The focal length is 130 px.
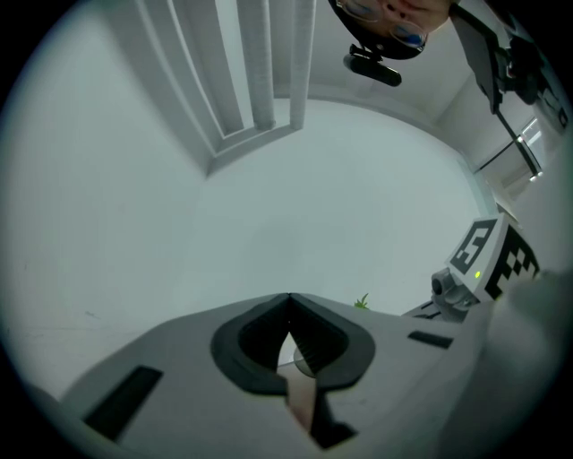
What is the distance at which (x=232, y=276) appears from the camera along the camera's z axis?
19.08 inches

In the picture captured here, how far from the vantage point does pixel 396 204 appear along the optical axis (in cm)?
57.6

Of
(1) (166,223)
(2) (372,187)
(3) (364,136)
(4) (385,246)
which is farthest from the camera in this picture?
(3) (364,136)

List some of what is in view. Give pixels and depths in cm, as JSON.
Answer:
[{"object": "wall", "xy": [313, 207], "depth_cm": 56.8}]

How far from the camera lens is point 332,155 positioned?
2.170 feet

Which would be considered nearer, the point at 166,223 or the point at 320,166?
the point at 166,223

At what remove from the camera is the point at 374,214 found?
0.56 metres

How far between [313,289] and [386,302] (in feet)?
1.08

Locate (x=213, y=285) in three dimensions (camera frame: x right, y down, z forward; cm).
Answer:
(-28.2, 22.0, 47.2)

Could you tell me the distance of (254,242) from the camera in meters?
0.53

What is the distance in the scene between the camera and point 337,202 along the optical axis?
0.57 m

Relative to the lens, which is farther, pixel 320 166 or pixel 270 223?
pixel 320 166

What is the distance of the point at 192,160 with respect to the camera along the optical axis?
0.51 m

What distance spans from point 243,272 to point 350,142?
915 mm

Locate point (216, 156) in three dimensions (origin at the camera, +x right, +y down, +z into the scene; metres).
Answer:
(-0.397, -0.421, 0.670)

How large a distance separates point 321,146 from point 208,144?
628 mm

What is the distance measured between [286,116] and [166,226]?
3.173 ft

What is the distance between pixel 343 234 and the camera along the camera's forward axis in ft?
1.75
